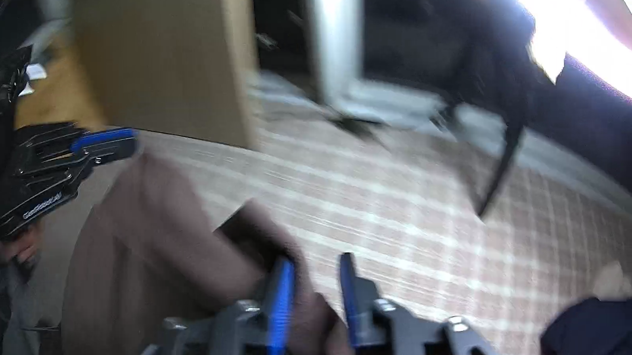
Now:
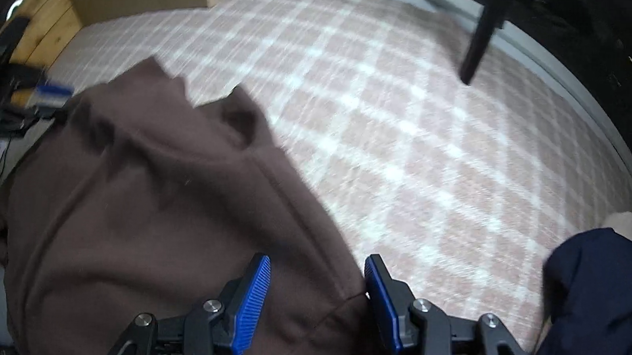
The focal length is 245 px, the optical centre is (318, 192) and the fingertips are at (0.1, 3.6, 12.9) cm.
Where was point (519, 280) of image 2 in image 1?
[522, 354]
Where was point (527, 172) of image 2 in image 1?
[527, 275]
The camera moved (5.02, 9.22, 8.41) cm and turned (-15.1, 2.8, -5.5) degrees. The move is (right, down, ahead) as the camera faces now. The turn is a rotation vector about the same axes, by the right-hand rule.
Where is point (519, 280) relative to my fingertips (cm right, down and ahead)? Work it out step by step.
Same point in image 1: (522, 354)
Lens distortion: too large to triangulate
Estimated depth ≈ 15.0 cm
Right of the camera ≈ 17.8 cm
Down from the camera ≈ 7.8 cm
Offset = (right, down, depth) - fingertips = (17.8, 7.8, 15.0) - (0.1, 3.6, 12.9) = (17.7, 4.2, 2.1) cm
Between the fingers? no
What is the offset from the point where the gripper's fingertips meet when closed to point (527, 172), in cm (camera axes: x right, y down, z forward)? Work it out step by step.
Same point in image 1: (527, 275)
Lens distortion: too large to triangulate
Estimated depth ≈ 17.7 cm
Right of the camera ≈ 20.8 cm
Down from the camera ≈ -2.0 cm
Offset = (right, down, depth) - fingertips = (20.8, -2.0, 17.7) - (0.1, 3.6, 12.9) = (20.7, -5.6, 4.8) cm
Between the fingers? no
